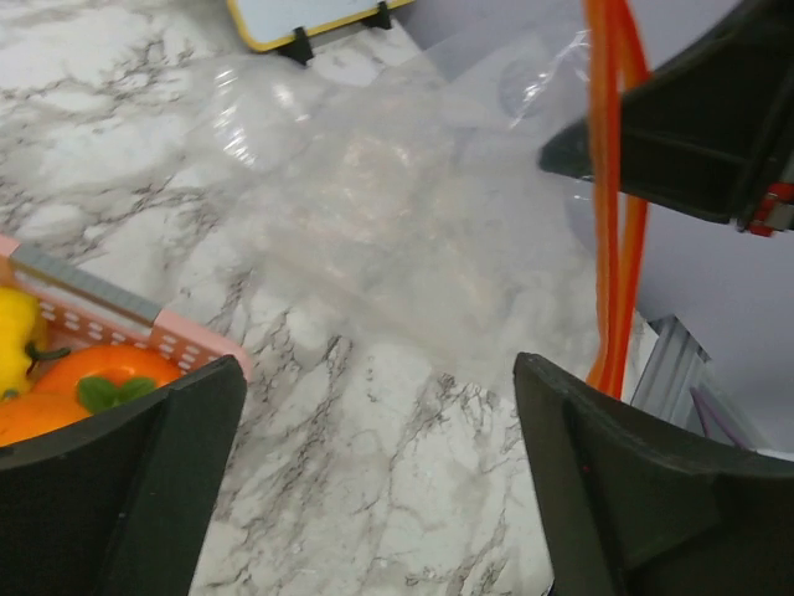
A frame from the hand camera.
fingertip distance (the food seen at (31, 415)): 18 cm.
